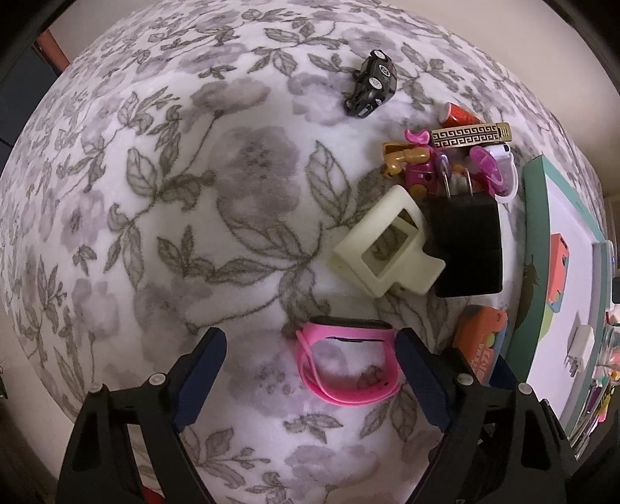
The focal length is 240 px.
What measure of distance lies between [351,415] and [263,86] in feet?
0.792

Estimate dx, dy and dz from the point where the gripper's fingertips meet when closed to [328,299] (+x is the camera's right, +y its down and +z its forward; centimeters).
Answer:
(1.1, -1.7, 0.1)

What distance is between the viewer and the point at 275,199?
0.136 m

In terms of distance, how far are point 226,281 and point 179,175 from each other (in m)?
0.081

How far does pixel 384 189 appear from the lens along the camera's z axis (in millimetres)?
140

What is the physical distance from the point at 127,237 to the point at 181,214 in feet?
0.155

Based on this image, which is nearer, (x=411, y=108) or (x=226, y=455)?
(x=226, y=455)

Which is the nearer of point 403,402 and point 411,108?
point 403,402

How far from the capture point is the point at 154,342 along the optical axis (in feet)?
0.406

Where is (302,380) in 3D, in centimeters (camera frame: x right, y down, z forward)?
(-0.4, 6.4, 12.4)

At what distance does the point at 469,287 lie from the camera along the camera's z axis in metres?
0.106

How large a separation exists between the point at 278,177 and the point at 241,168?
0.025 metres

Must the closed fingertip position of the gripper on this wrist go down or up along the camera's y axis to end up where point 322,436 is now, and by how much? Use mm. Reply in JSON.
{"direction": "down", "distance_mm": 72}

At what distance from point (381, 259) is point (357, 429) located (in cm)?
10.9

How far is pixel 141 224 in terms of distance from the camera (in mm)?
131

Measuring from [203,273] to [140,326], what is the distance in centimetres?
6.0

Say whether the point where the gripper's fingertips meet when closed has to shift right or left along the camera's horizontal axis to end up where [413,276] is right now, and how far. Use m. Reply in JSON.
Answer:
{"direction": "right", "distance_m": 0.052}

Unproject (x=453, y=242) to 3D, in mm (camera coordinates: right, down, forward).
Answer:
(71, -12, 101)

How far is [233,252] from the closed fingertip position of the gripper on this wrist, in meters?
0.061

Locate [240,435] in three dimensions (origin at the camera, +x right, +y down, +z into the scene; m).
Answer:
(-0.044, 0.108, 0.120)

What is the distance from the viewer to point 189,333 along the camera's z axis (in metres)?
0.126

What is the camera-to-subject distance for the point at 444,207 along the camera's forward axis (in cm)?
9.8

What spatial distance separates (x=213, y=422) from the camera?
0.120 m

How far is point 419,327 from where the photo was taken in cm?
13.2

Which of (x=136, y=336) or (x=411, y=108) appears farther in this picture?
(x=411, y=108)
